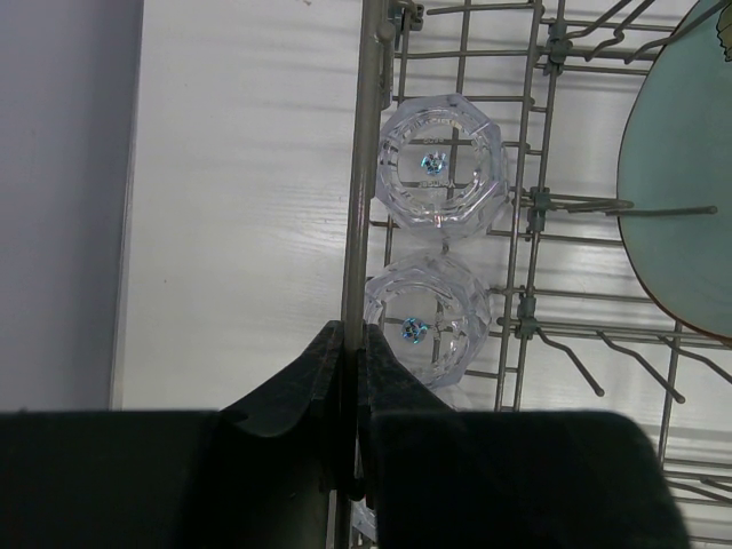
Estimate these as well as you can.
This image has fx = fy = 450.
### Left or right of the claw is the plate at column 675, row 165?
The answer is right.

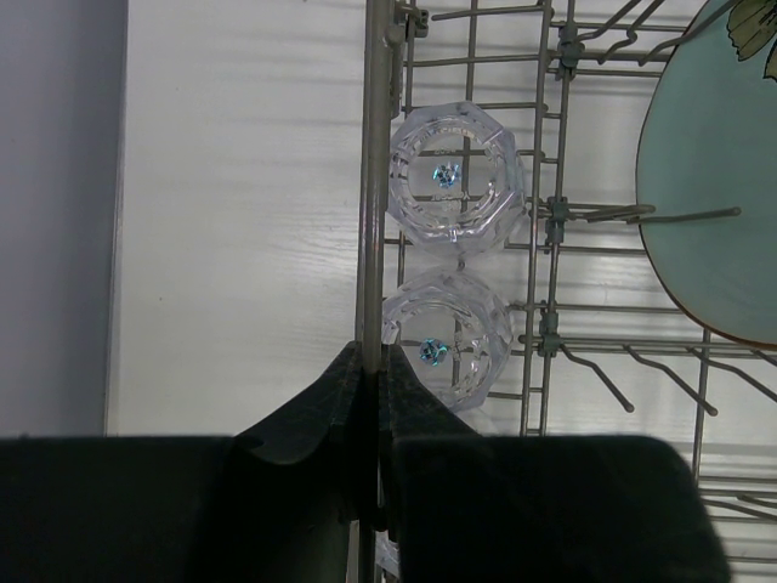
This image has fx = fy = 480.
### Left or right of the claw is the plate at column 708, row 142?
The answer is right.

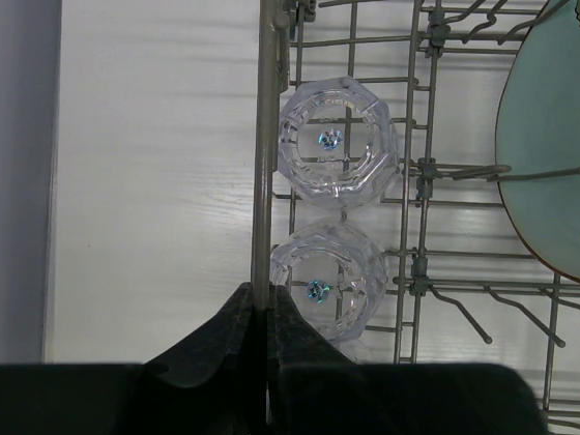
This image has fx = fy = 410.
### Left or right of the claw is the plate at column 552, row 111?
The answer is right.

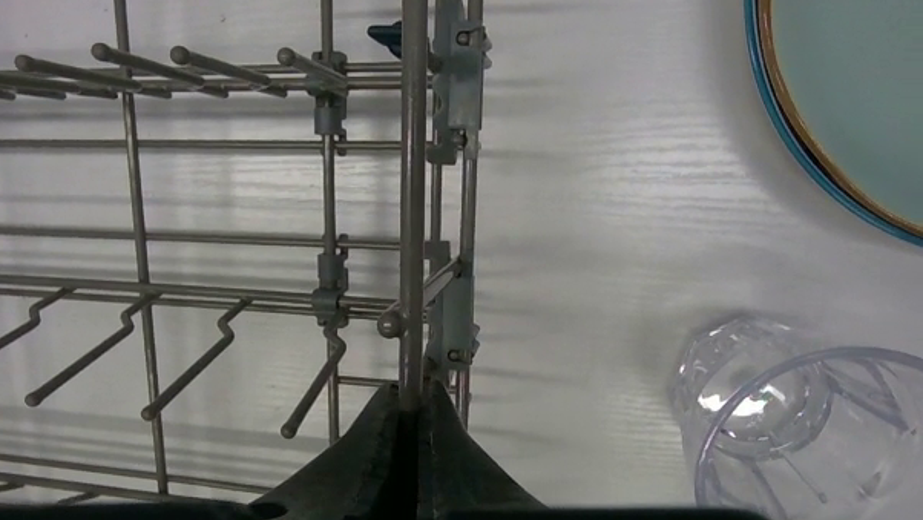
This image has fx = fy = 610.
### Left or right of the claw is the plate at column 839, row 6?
The answer is right.

